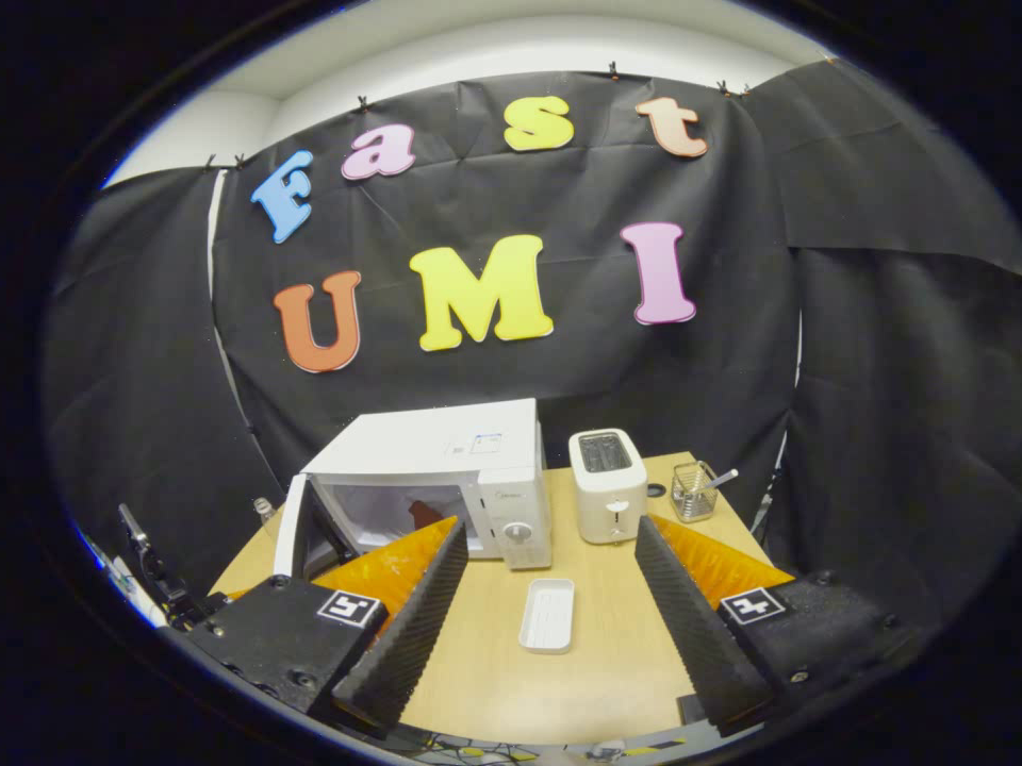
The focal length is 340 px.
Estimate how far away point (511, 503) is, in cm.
46.9
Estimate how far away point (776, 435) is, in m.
0.941
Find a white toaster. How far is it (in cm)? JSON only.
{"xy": [609, 484], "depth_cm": 54.7}
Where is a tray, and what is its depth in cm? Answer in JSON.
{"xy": [547, 614], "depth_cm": 42.5}
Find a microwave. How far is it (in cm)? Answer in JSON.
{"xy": [449, 479], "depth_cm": 47.9}
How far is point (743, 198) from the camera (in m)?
0.682
